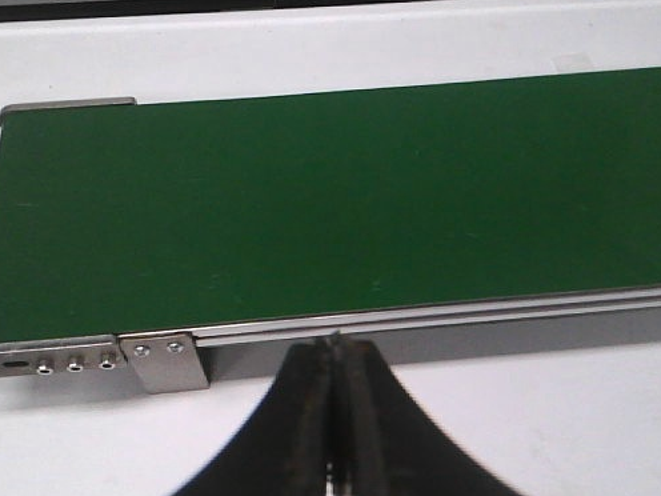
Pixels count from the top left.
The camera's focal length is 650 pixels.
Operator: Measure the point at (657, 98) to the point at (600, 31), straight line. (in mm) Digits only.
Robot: 161
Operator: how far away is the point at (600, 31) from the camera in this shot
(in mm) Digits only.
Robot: 526
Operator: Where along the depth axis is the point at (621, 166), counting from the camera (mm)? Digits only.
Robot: 363
